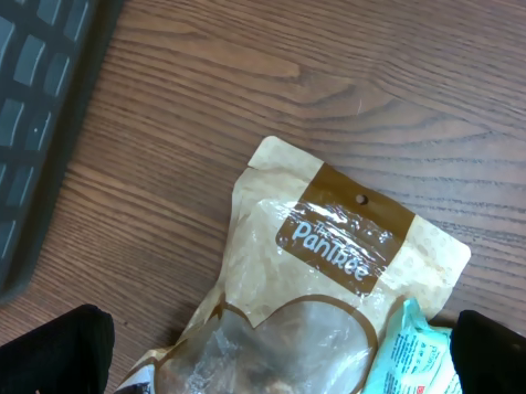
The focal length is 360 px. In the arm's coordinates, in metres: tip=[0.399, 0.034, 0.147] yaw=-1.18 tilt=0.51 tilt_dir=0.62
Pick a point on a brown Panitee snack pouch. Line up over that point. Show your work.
Brown Panitee snack pouch: at (335, 254)
Going straight down, the gripper lands at: (303, 262)
Offset right in the picture ~ 0.019 m
Offset up in the picture ~ 0.005 m
Picture right, in the arm's axes = (cos(yaw), sin(yaw)) = (cos(-1.18), sin(-1.18)) = (0.381, -0.925)
Picture up, in the arm's axes = (-sin(yaw), cos(yaw)) = (0.925, 0.381)
Move = offset right * picture right + offset up * picture up = 0.019 * (0.381, -0.925) + 0.005 * (0.925, 0.381) = (0.012, -0.016) m
New position = tip + move = (0.399, 0.034) + (0.012, -0.016) = (0.411, 0.018) m
Distance to move = sqrt(0.012**2 + (-0.016)**2) = 0.02000 m
Lined up before moving (within 0.02 m)? 0.02000 >= 0.02, so no
